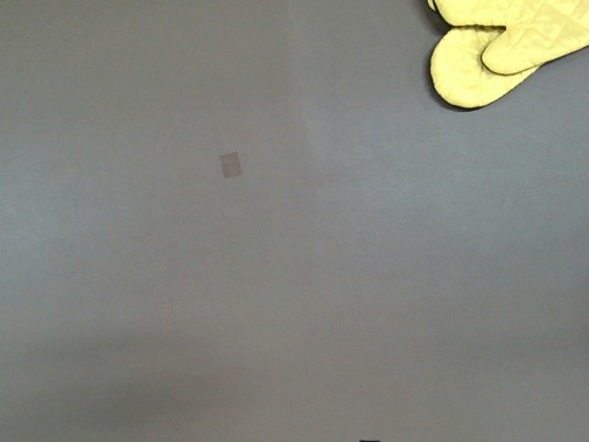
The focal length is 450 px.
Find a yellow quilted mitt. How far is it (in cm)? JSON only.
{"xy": [465, 83], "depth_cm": 54.4}
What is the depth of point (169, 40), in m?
0.569
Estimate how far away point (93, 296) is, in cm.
60.1
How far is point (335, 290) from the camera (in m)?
0.586
